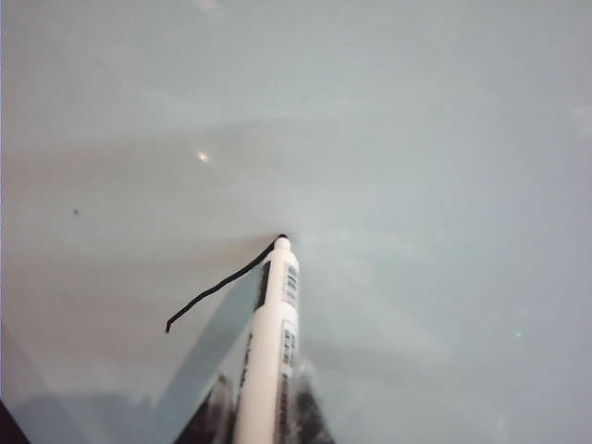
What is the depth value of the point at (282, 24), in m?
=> Roughly 0.180 m
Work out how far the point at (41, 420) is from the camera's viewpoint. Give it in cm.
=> Roughly 32.2 cm
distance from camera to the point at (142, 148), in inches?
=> Roughly 8.8 in
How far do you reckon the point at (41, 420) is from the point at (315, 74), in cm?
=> Roughly 33.0 cm
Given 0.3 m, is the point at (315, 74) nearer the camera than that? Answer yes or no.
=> Yes
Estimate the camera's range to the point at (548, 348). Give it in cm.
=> Roughly 16.1 cm
